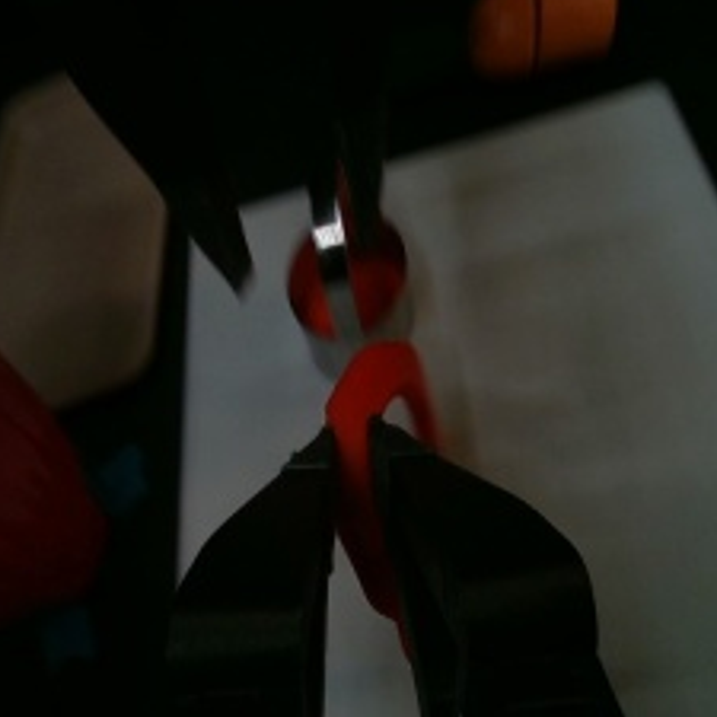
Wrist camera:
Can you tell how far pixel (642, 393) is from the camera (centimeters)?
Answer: It's about 20.0 cm away.
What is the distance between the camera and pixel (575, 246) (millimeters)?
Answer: 229 mm, roughly.
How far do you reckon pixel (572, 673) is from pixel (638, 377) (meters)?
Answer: About 0.159 m.
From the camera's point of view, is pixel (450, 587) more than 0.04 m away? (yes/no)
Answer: yes
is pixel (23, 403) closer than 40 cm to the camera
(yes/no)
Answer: yes
